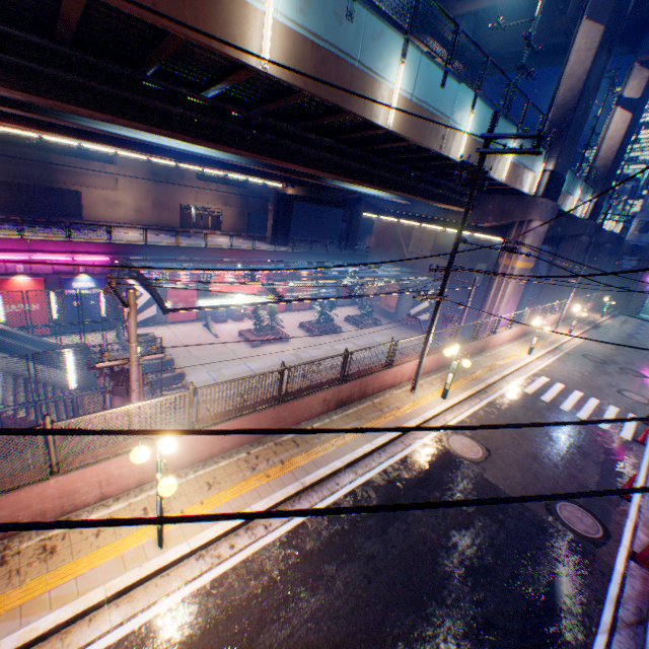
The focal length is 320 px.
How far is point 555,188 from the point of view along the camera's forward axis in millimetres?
21484

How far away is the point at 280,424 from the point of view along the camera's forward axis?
9.62m

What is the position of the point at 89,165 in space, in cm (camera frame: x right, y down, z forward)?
(-2751, -1860, 3803)

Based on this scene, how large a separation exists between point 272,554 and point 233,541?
0.84 meters

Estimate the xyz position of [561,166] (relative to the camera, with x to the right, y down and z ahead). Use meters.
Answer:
(15.32, -10.20, 21.00)

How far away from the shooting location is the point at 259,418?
8938 millimetres

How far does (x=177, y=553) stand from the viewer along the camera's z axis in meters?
6.12

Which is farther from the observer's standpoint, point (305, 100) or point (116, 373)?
point (305, 100)

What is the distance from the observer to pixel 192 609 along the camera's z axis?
552 centimetres

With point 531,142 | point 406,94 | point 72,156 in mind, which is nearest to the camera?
point 406,94

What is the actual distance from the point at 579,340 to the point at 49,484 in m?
32.9

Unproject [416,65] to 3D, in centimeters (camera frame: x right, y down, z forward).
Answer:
(311, -877, 1098)

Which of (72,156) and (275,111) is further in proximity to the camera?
(72,156)

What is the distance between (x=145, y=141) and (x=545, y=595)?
20.1 metres

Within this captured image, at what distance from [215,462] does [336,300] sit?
36.2m

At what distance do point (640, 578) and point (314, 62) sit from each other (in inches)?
589

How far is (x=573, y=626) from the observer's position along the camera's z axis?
6.28 metres

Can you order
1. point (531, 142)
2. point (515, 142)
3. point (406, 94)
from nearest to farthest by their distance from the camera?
point (406, 94), point (515, 142), point (531, 142)

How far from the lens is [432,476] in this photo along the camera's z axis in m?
9.39

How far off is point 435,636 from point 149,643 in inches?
188

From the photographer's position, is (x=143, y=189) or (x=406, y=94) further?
(x=143, y=189)

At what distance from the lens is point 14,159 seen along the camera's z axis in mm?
34000

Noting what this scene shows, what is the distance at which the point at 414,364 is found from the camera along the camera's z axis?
13.9 m
